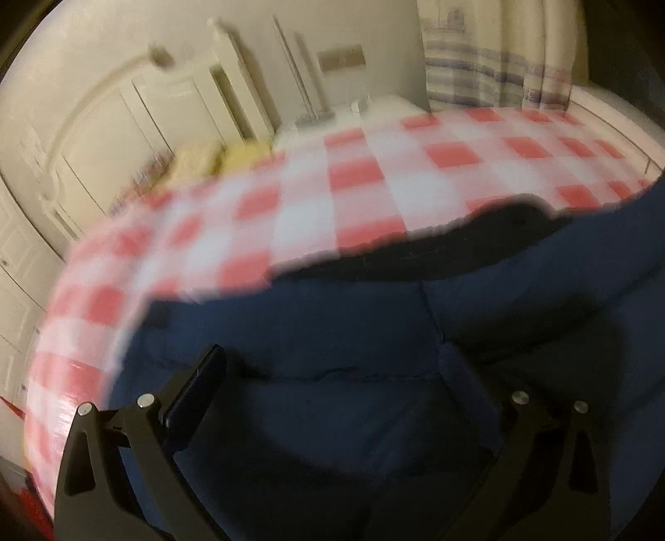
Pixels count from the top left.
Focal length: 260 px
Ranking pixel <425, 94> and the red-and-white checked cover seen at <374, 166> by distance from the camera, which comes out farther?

pixel <425, 94>

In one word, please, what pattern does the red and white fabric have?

Checked

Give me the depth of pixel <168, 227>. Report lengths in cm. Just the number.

32.9

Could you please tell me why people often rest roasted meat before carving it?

To keep it juicy

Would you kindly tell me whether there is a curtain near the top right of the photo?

Yes, a curtain hangs near the top right.

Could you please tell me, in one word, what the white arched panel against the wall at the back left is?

Headboard

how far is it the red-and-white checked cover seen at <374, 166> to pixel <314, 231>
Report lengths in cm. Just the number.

11.1

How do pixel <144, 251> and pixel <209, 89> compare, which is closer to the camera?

pixel <144, 251>

